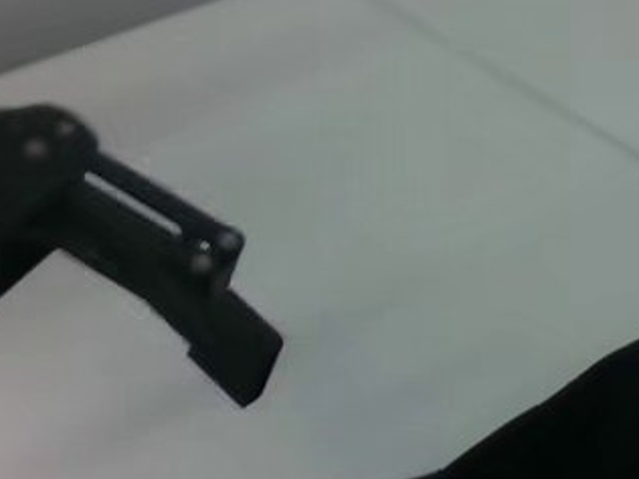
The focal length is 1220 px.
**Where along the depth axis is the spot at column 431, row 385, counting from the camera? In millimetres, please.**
around 463 mm

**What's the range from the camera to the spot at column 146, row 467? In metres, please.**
around 0.455 m

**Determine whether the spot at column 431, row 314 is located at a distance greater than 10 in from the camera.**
yes

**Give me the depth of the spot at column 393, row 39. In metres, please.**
around 0.715 m

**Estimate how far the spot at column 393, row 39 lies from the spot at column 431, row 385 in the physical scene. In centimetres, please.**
around 30.5 cm

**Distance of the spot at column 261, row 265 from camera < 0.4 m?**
no

